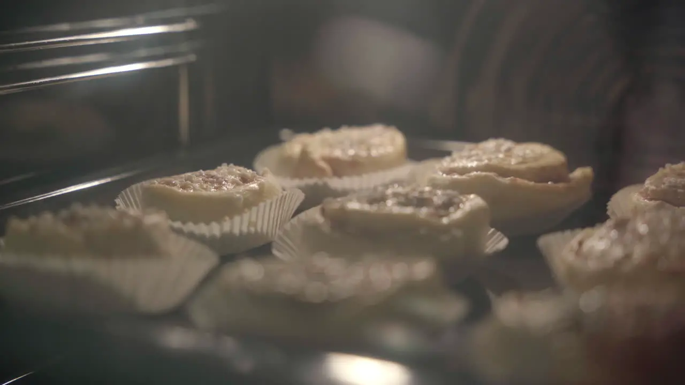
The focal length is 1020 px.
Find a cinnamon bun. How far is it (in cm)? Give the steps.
Position in the image: (412, 219)
Edge pixels: (320, 211), (489, 226)
Apparent size = sqrt((489 - 320)**2 + (226 - 211)**2) = 170 px
Actual size ~ 6.3 cm
Depth = focal length * actual size / apparent size = 1020 * 6.3 / 170 = 37.8 cm
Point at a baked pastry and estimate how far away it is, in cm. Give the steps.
Position in the image: (327, 296)
Edge pixels: (191, 306), (460, 298)
Apparent size = sqrt((460 - 191)**2 + (306 - 298)**2) = 269 px
Actual size ~ 8.6 cm
Depth = focal length * actual size / apparent size = 1020 * 8.6 / 269 = 32.6 cm
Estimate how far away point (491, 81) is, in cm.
55.3
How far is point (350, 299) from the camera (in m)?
0.320
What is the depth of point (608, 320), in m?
0.300
